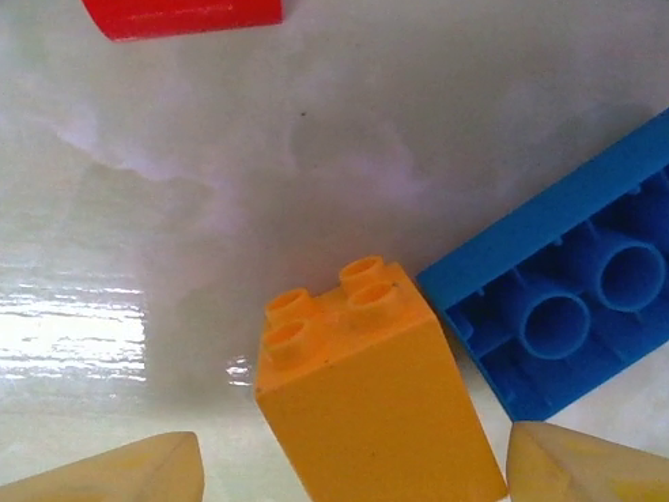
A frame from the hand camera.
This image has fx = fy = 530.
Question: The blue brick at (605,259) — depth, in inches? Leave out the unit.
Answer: 3.6

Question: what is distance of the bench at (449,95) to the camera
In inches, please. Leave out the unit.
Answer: 4.1

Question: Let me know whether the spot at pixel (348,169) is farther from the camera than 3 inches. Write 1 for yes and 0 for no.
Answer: 1

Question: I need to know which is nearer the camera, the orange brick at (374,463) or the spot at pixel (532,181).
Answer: orange brick at (374,463)

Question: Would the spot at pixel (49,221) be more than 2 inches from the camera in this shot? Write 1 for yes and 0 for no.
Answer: 1

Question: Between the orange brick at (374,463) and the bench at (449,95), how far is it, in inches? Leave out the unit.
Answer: 2.8

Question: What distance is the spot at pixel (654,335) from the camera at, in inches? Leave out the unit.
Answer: 3.9

